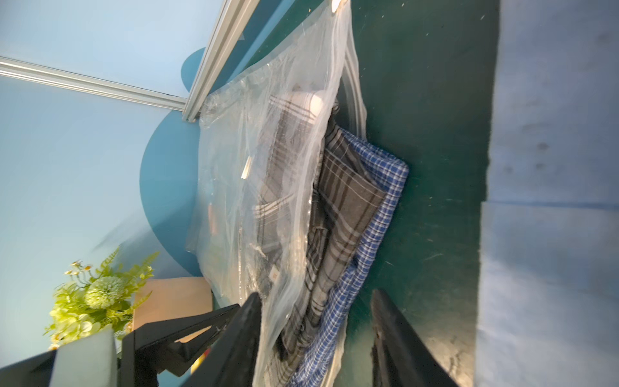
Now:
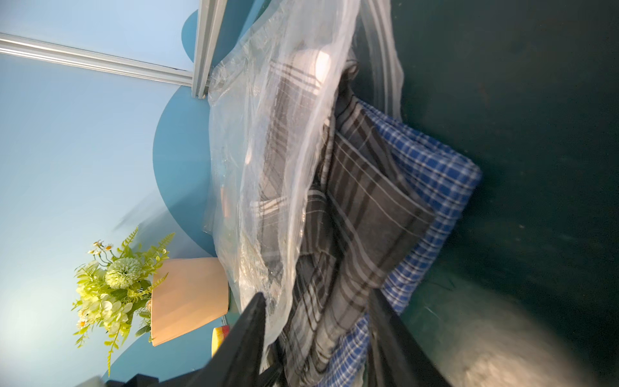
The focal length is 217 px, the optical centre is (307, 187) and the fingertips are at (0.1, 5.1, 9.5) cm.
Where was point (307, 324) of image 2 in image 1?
[304, 288]
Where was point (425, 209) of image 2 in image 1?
[380, 189]
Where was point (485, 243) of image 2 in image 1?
[414, 210]
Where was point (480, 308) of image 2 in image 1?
[415, 253]
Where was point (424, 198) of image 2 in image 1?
[379, 185]
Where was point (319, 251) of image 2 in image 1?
[314, 228]
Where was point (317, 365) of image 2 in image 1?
[312, 320]
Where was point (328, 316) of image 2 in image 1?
[321, 275]
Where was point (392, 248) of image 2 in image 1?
[362, 215]
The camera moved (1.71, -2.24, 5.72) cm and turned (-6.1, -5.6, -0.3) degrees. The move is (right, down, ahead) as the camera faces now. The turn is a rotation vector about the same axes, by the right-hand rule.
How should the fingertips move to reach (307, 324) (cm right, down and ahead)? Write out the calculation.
Same point in image 1: (304, 288)
Lens distortion: small
Without the rotation = (304, 288) rotated by (6.1, 5.6, 0.3) degrees = (325, 261)
Disparity in y = 261 − 324 = -63 px
Pixels from centre = 261 − 187 = 74 px
Depth = (focal length × move down − pixels from centre × move ahead) / disparity = (217 × (-2.24) − 74 × 5.72) / (-63) = (-486.08 − 423.28) / (-63) = -909.36 / (-63) = 14.4 cm
Right of the camera ≈ 0.0 cm
Down from the camera ≈ 8.5 cm
From the fingertips = (right, down, depth) − fingertips = (0.0, 8.5, 14.4) − (0.1, 5.1, 9.5) = (-0.1, 3.4, 4.9) cm
Between the fingers? no
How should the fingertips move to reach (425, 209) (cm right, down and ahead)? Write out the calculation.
Same point in image 1: (380, 189)
Lens distortion: small
Without the rotation = (380, 189) rotated by (6.1, 5.6, 0.3) degrees = (405, 166)
Disparity in y = 166 − 209 = -43 px
Pixels from centre = 166 − 187 = -21 px
Depth = (focal length × move down − pixels from centre × move ahead) / disparity = (217 × (-2.24) − (-21) × 5.72) / (-43) = (-486.08 − (-120.12)) / (-43) = -365.96 / (-43) = 8.5 cm
Right of the camera = (x − centre x) × depth / focal length = (425 − 307) × 8.5 / 217 = 4.6 cm
Down from the camera = (y − centre y) × depth / focal length = (209 − 187) × 8.5 / 217 = 0.9 cm
From the fingertips = (right, down, depth) − fingertips = (4.6, 0.9, 8.5) − (0.1, 5.1, 9.5) = (4.5, -4.2, -1.0) cm
Between the fingers? no
